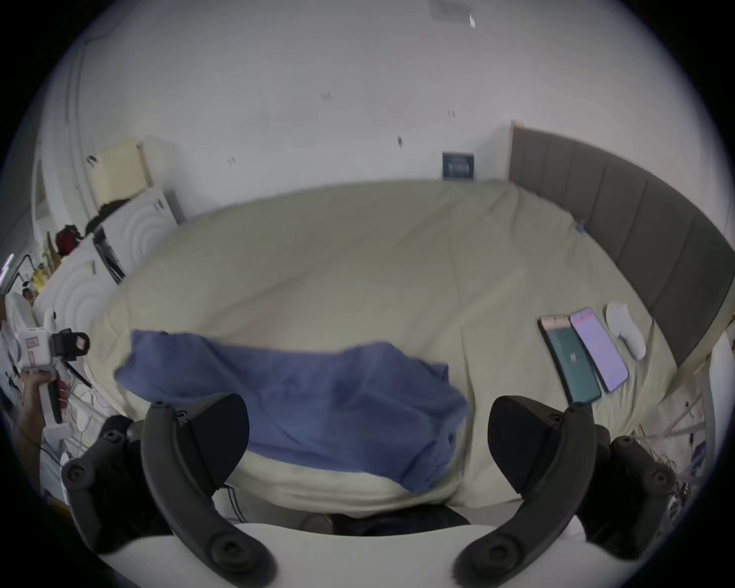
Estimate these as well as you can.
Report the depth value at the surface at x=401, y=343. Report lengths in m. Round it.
about 0.31 metres
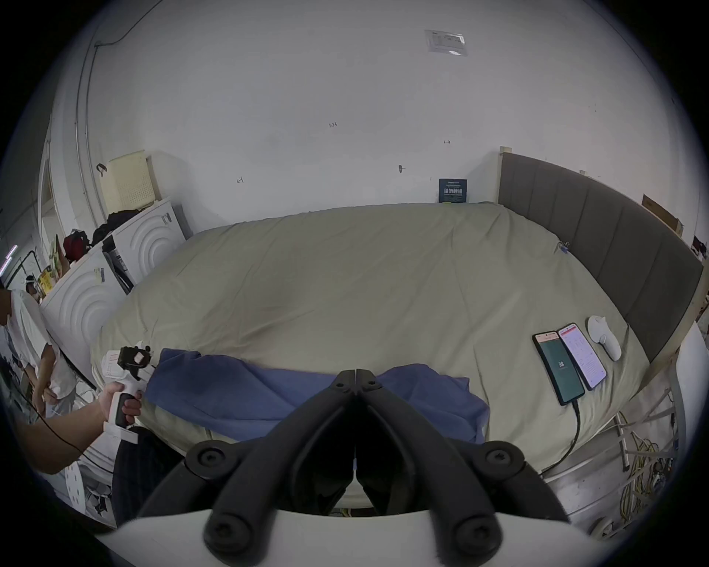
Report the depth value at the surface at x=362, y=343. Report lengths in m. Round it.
about 0.39 metres
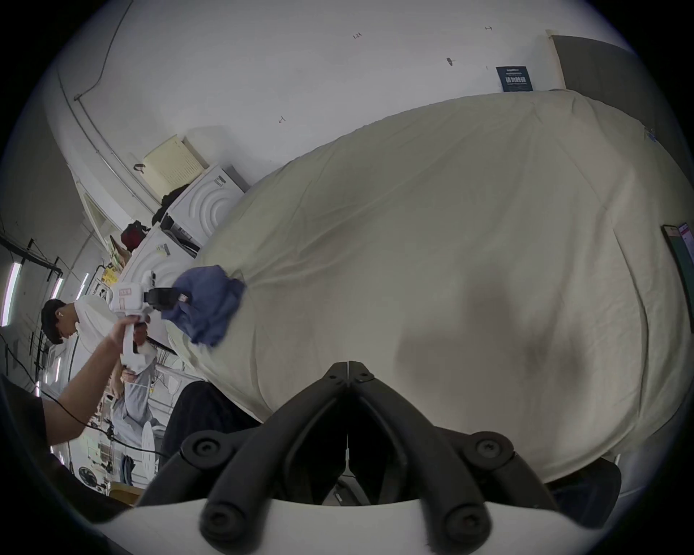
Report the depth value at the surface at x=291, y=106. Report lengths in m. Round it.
about 0.88 metres
